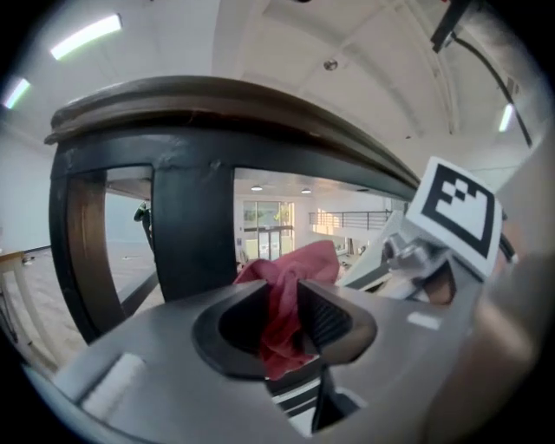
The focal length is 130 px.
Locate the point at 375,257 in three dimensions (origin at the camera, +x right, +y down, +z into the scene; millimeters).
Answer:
(2362, 1067, 2603)

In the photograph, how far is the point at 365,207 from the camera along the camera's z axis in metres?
5.196

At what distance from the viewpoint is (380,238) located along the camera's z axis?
2.739 metres

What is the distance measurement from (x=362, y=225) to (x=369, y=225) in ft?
1.194

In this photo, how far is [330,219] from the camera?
22.910ft

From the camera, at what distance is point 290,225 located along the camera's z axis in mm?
8600

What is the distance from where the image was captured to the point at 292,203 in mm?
8553

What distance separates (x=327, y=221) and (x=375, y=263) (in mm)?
4722

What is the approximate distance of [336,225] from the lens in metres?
6.533

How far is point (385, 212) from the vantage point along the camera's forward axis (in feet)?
14.231

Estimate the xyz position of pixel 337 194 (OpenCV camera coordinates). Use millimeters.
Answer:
(3306, -1064, 6750)

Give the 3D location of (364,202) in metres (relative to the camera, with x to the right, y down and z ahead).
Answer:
(3.953, -0.520, 5.262)

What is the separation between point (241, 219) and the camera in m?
7.058

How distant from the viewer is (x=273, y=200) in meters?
8.067

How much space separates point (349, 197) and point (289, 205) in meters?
3.836
